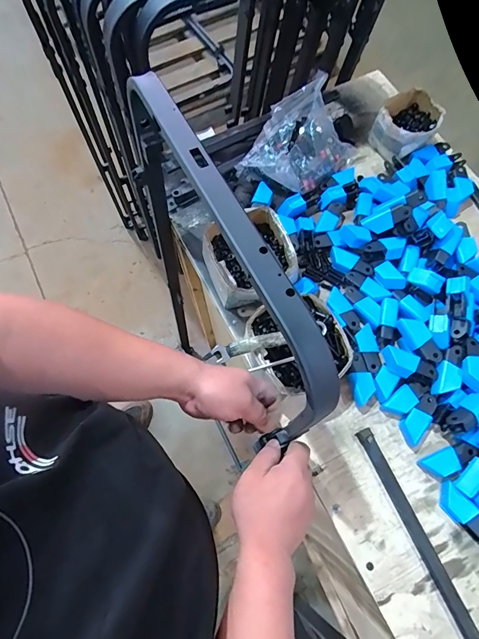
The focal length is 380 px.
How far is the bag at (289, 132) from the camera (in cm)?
74.8
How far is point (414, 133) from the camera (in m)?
0.756
